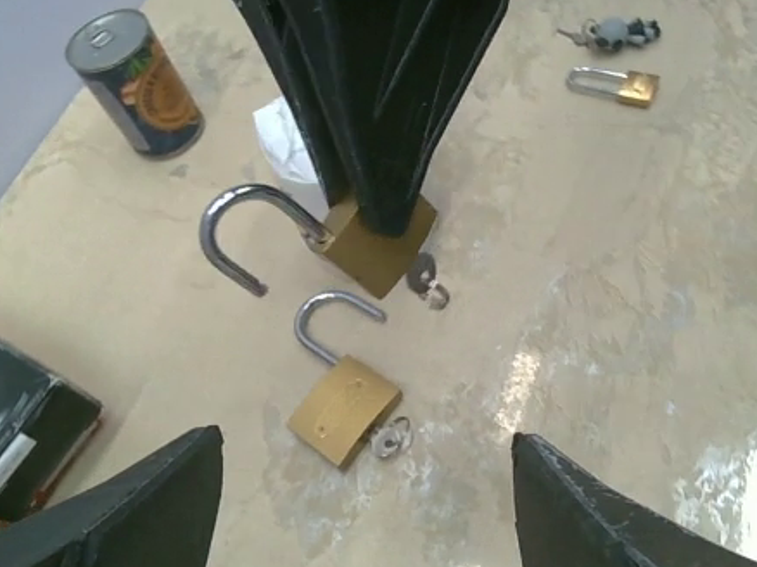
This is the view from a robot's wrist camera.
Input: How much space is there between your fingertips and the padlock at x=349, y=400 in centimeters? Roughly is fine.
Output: 31 cm
